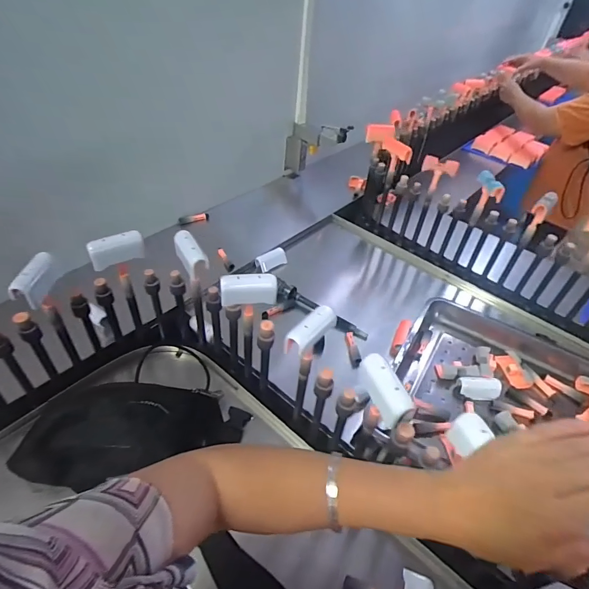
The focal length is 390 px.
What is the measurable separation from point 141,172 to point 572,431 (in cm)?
99.0

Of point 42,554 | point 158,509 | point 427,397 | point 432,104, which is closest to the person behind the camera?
point 42,554

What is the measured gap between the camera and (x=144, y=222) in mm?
974

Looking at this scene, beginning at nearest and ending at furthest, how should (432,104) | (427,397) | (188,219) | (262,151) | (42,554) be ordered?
(42,554), (427,397), (188,219), (432,104), (262,151)

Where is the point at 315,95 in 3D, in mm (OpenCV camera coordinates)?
(68, -633, 1247)

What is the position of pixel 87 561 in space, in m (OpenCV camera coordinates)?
(-0.104, 0.134, 0.197)

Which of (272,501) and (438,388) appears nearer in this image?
(272,501)

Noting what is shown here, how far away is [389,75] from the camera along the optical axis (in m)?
1.563

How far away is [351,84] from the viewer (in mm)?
1379

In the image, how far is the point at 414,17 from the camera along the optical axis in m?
1.644

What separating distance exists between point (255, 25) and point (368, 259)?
3.109 feet

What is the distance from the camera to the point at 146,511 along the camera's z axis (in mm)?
253

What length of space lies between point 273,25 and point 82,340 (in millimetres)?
1346

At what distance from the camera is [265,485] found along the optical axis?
34.1 cm

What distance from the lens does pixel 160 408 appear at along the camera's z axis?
0.575 meters

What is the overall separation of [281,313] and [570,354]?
609mm

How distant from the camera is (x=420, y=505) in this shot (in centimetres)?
32.0

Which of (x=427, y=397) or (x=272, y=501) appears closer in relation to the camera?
(x=272, y=501)

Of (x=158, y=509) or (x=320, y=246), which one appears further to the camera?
(x=320, y=246)

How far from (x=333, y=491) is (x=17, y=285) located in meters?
0.462

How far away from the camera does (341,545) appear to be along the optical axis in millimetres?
537

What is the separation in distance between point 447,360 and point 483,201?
368 mm

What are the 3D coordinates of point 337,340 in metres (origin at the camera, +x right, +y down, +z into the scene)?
(0.091, 0.097, 0.830)
